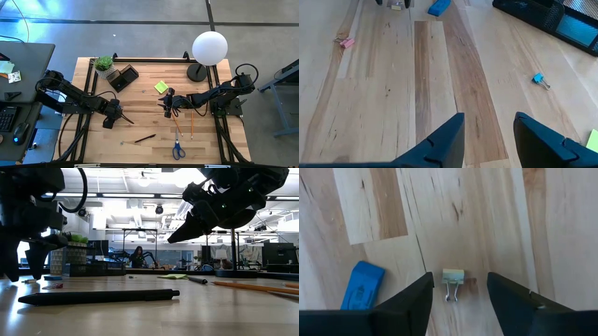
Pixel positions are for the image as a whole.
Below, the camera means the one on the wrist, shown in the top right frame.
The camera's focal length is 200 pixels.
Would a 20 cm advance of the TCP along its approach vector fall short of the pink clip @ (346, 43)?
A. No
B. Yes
A. No
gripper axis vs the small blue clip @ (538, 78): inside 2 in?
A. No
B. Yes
A. No
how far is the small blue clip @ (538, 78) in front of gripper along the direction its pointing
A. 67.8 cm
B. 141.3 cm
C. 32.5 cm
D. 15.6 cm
D. 15.6 cm
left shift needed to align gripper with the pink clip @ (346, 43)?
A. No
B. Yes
B. Yes
